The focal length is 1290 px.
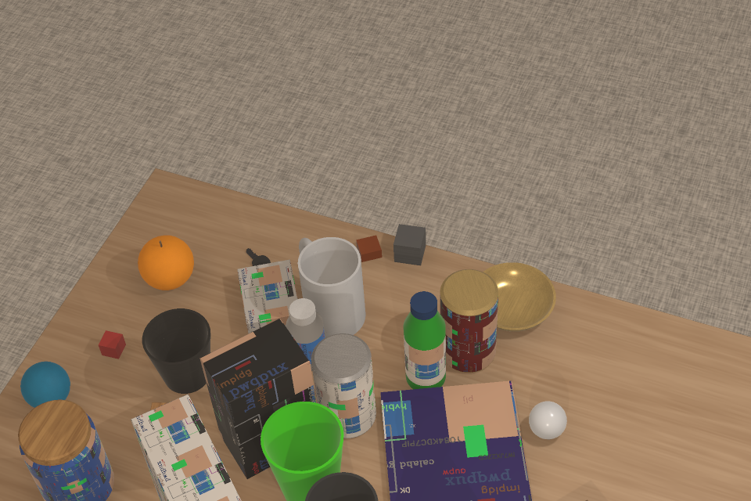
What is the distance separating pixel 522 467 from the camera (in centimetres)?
143.6

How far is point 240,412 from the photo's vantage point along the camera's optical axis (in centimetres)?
135.7

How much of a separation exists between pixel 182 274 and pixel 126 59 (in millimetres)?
1478

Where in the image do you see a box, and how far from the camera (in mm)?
[255,388], 1342 mm

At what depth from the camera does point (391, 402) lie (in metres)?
1.497

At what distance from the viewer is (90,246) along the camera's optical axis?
2.612 meters

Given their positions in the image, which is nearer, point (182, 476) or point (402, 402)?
point (182, 476)

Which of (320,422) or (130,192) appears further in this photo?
(130,192)

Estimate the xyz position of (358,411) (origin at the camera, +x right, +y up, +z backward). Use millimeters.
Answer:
(-19, -179, -1442)

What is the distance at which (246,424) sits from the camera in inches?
54.28

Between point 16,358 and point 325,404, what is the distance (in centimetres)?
118.4

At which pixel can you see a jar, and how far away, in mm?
[65,453], 1344 mm

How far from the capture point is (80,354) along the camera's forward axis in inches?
62.07

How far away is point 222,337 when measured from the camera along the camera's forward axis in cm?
158.2

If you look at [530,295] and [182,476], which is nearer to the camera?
[182,476]

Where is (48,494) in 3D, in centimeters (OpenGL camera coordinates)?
(-35.3, -26.4, -139.8)

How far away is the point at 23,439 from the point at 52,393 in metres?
0.139

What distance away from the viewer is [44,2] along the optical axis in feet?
10.186

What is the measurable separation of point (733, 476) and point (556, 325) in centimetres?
27.6
